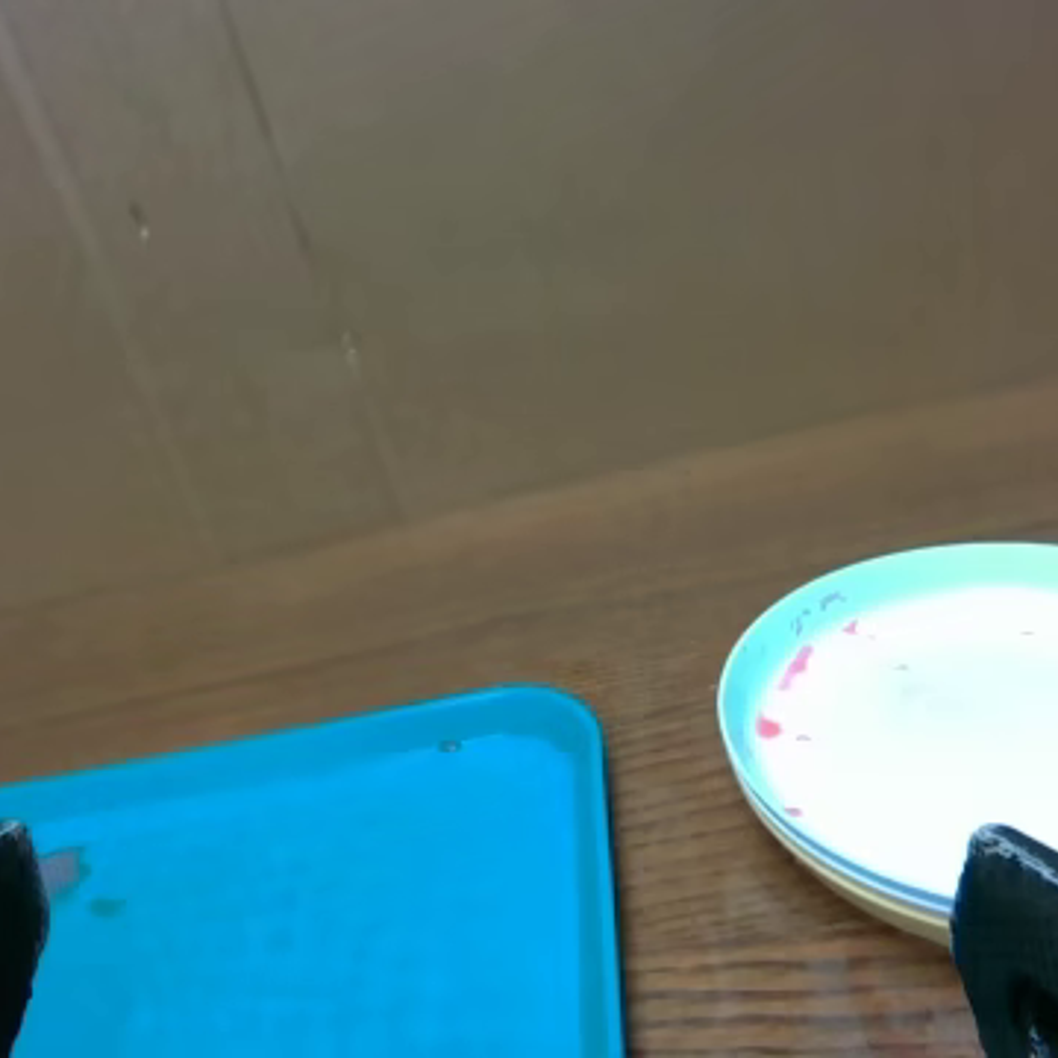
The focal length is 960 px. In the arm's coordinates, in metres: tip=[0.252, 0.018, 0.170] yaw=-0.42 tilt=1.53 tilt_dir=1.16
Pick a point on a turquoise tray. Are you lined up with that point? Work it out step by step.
Turquoise tray: at (330, 883)
Going straight down, the gripper lands: below the image
Error right in the image ~ -0.119 m
Error up in the image ~ 0.193 m
Image right, in the arm's axes = (cos(yaw), sin(yaw)) = (cos(-0.42), sin(-0.42)) = (0.913, -0.408)
Image up, in the arm's axes = (-sin(yaw), cos(yaw)) = (0.408, 0.913)
Move = error right * image right + error up * image up = -0.119 * (0.913, -0.408) + 0.193 * (0.408, 0.913) = (-0.030, 0.225) m
Goal = tip + move = (0.252, 0.018) + (-0.030, 0.225) = (0.222, 0.243) m
Length of the move = sqrt((-0.030)**2 + 0.225**2) = 0.227 m
Lined up (within 0.02 m)? 0.227 >= 0.02, so no
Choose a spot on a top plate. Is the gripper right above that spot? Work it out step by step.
Top plate: at (1047, 689)
Going straight down, the gripper lands: below the image
Error right in the image ~ 0.153 m
Error up in the image ~ 0.211 m
Image right, in the arm's axes = (cos(yaw), sin(yaw)) = (cos(-0.42), sin(-0.42)) = (0.913, -0.408)
Image up, in the arm's axes = (-sin(yaw), cos(yaw)) = (0.408, 0.913)
Move = error right * image right + error up * image up = 0.153 * (0.913, -0.408) + 0.211 * (0.408, 0.913) = (0.226, 0.130) m
Goal = tip + move = (0.252, 0.018) + (0.226, 0.130) = (0.478, 0.148) m
Length of the move = sqrt(0.226**2 + 0.130**2) = 0.261 m
Lined up (within 0.02 m)? 0.261 >= 0.02, so no
